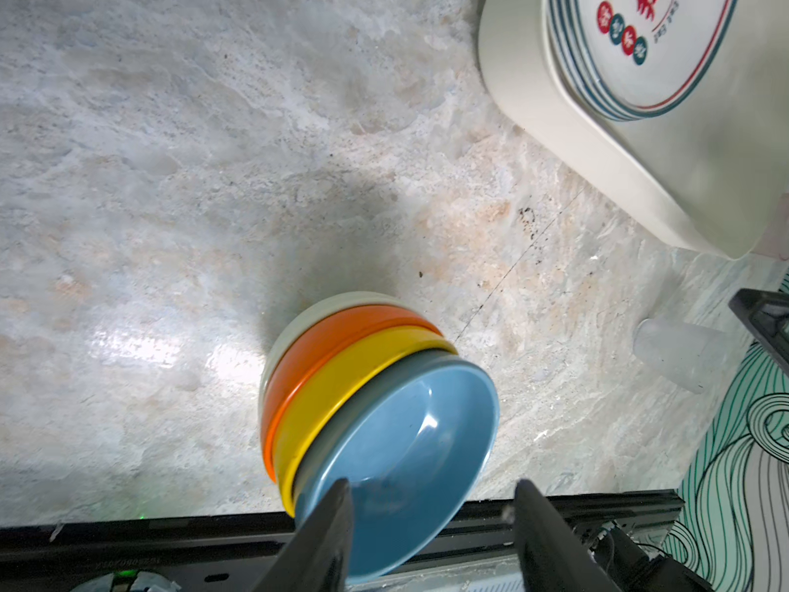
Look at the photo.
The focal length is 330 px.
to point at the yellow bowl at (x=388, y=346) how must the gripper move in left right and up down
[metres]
left: 0.018 m, up: 0.005 m
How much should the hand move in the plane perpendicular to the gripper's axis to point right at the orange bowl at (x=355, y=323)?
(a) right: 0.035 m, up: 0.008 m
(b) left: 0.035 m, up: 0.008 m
b
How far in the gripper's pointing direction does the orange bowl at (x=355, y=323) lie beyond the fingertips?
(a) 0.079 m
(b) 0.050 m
a
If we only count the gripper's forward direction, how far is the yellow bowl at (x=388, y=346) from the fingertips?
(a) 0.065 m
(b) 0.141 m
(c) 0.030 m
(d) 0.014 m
a
